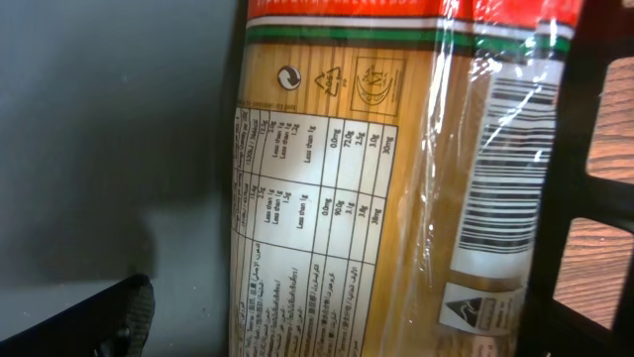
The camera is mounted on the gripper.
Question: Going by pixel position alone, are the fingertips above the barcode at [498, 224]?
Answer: No.

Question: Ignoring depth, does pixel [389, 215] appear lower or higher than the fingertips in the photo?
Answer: Higher.

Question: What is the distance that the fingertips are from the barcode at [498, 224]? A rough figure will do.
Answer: 5 centimetres.

